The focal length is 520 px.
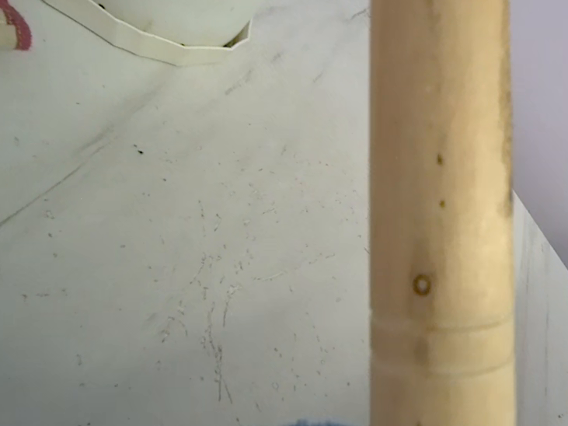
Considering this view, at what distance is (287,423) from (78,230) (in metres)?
0.127

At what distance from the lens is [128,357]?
25.5 centimetres

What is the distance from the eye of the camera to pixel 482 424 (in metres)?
0.072

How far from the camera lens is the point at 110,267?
0.275m

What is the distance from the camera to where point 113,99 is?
33.3 cm

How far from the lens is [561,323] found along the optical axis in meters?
0.489

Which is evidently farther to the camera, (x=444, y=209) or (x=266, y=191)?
(x=266, y=191)

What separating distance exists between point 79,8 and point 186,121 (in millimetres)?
77

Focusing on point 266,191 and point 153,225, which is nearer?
point 153,225

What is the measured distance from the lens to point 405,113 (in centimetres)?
7.2

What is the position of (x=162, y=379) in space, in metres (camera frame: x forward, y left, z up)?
(0.257, 0.047, -0.067)

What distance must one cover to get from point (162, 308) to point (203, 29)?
173 millimetres

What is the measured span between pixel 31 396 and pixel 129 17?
0.206 meters

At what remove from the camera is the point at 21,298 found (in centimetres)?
24.9

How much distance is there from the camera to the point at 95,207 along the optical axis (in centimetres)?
28.9

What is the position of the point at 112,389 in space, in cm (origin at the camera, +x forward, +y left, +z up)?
(24.5, 6.3, -6.6)

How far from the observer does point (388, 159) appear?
75 millimetres

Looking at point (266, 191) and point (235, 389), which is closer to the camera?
point (235, 389)

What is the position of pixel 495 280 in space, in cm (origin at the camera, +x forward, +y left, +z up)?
(7.2, -3.0, -0.9)

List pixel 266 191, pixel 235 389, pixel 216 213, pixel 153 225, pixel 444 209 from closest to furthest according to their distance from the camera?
pixel 444 209, pixel 235 389, pixel 153 225, pixel 216 213, pixel 266 191

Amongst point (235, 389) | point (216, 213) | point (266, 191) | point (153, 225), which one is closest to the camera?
point (235, 389)

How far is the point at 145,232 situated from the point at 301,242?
9.5cm
